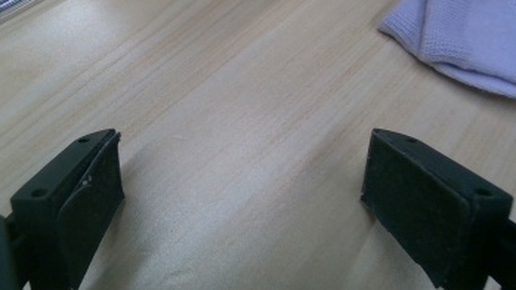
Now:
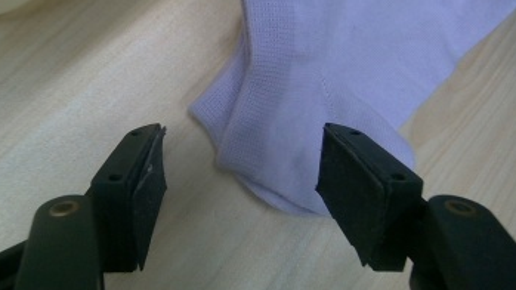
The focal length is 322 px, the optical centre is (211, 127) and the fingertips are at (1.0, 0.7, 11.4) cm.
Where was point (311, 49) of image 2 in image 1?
out of view
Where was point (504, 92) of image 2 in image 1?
out of view
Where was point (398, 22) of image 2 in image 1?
out of view
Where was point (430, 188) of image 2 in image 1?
out of view
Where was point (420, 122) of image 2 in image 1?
out of view
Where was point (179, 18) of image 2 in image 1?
out of view
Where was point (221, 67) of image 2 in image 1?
[398, 0]
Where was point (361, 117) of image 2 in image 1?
out of view
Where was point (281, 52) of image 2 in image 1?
out of view
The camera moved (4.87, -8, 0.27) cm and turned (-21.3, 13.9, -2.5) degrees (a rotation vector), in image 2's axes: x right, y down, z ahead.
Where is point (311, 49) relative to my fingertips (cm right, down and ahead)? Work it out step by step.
Match in image 1: out of view, so can't triangulate
Depth by eye ≈ 12.1 cm
Right of the camera = (x − centre x) × depth ÷ focal length = (311 − 211) × 12.1 ÷ 322 = 3.8 cm
Down from the camera = (y − centre y) × depth ÷ focal length = (49 − 127) × 12.1 ÷ 322 = -2.9 cm
Offset = (right, down, depth) − fingertips = (3.8, -2.9, 12.1) − (1.0, 0.7, 11.4) = (2.8, -3.6, 0.7) cm
If I closed now, would that point be between the fingertips? no
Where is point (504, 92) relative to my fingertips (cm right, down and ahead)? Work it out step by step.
Match in image 1: out of view, so can't triangulate
Depth by eye ≈ 16.7 cm
Right of the camera ≈ 15.4 cm
Down from the camera ≈ -1.8 cm
Offset = (right, down, depth) − fingertips = (15.4, -1.8, 16.7) − (1.0, 0.7, 11.4) = (14.4, -2.5, 5.3) cm
If I closed now, would that point be between the fingertips? no
